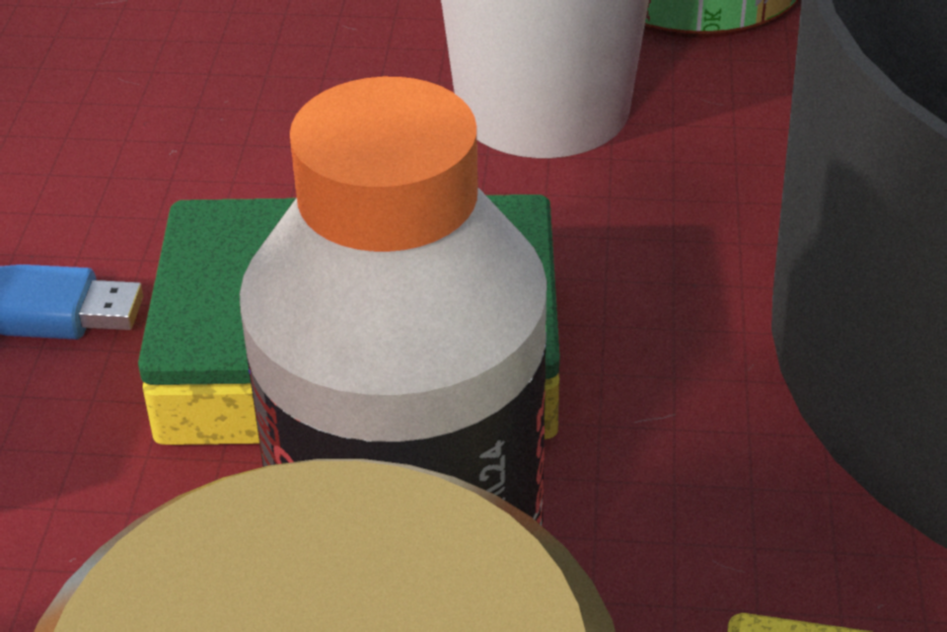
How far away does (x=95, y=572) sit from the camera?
18.8 centimetres

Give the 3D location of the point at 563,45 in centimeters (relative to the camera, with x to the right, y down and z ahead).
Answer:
(2.2, -6.7, 41.9)

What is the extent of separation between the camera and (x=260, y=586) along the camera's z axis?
0.611 feet

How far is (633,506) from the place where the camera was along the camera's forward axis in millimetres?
356

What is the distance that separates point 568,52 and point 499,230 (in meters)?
0.148

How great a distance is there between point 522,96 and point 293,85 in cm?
7.6

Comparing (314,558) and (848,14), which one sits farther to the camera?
(848,14)

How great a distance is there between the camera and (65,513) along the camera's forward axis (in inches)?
14.04

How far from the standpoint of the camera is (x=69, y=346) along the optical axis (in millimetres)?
395

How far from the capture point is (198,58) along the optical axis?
1.589 feet

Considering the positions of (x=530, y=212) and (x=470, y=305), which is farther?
(x=530, y=212)

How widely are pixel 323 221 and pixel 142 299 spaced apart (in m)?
0.149

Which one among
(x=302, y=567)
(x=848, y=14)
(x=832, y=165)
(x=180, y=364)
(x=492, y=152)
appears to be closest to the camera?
(x=302, y=567)

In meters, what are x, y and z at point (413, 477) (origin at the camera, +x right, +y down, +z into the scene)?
(-0.007, 0.019, 0.198)

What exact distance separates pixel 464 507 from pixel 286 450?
10.4cm

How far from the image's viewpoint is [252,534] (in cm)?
19.2

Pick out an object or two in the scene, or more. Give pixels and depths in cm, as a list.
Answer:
- bottle [398, 299]: 27.1 cm

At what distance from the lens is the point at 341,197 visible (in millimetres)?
263
